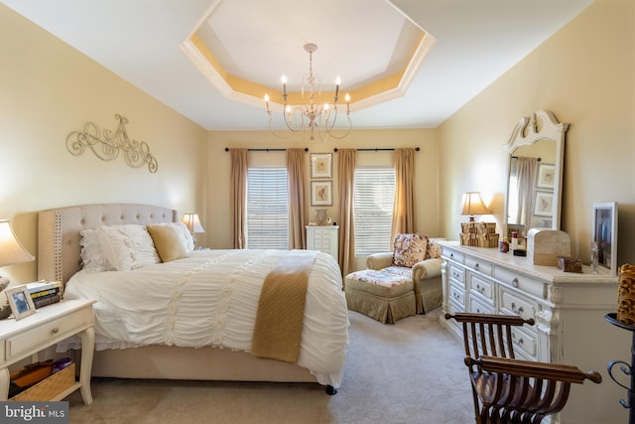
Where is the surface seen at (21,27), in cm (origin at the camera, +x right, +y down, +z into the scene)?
(-215, -134, 203)

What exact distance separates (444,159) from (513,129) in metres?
1.82

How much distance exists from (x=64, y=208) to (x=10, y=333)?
3.90 ft

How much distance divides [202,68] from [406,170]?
11.1ft

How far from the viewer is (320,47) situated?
2.86 m

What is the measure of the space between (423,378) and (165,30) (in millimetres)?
3461

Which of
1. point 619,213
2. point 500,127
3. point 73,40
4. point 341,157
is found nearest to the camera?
point 619,213

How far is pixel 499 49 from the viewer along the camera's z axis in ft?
8.06

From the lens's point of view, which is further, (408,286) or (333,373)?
(408,286)

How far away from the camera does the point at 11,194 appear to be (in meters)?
1.98

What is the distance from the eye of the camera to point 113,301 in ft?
6.84

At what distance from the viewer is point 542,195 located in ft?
7.66

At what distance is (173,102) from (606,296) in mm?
4541

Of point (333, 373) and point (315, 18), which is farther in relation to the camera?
point (315, 18)

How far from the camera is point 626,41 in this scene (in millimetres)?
1688

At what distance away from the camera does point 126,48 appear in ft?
8.03

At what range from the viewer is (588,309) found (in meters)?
1.60

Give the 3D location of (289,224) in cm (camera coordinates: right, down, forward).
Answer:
(-50, 23, 492)

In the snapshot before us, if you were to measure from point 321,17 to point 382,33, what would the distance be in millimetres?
616

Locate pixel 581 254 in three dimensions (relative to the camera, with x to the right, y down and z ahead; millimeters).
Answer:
(1901, 307, 2014)

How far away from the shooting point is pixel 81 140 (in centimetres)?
252

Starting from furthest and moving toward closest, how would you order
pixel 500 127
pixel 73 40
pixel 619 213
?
1. pixel 500 127
2. pixel 73 40
3. pixel 619 213
